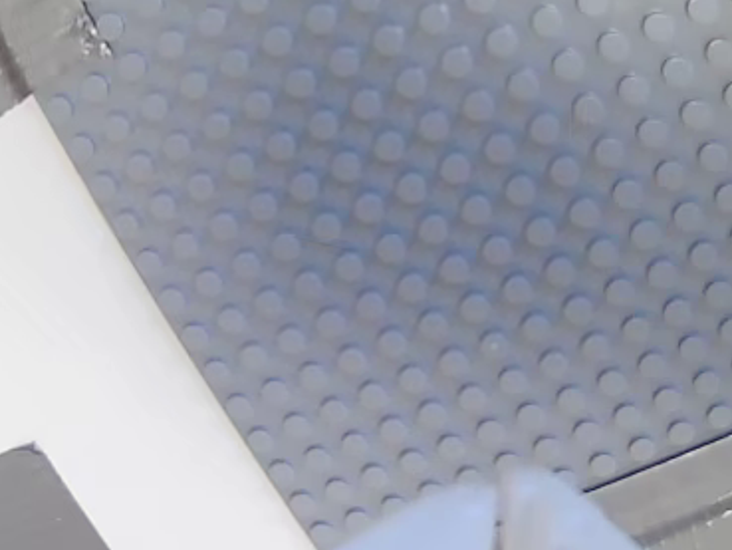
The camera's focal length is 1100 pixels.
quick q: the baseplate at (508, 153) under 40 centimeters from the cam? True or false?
True
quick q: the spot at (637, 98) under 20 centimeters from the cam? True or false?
True
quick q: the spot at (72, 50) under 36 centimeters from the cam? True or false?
True
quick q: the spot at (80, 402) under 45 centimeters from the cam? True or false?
True
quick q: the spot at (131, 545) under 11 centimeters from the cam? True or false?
False
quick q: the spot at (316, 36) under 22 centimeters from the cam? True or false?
True
